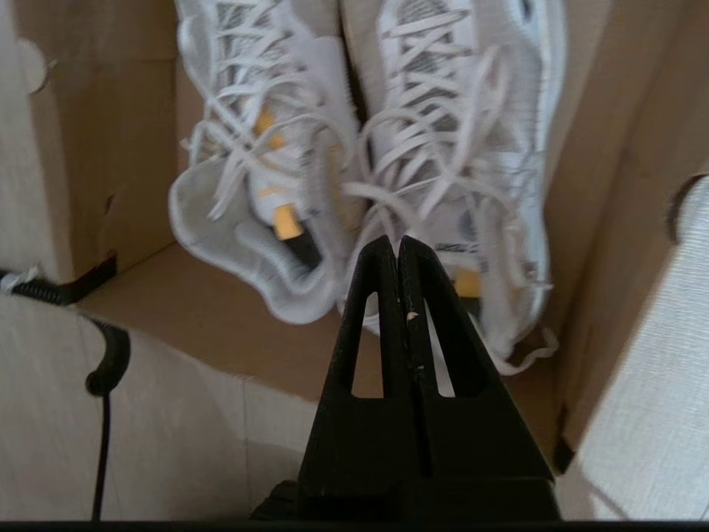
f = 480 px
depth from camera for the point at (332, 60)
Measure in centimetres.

Approximately 23.3 centimetres

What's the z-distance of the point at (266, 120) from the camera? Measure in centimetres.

Approximately 23.8 centimetres

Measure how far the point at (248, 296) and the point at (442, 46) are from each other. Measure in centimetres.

Approximately 22.5 centimetres

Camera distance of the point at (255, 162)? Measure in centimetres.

Approximately 24.3 centimetres

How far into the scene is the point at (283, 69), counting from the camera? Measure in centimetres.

Approximately 22.7 centimetres

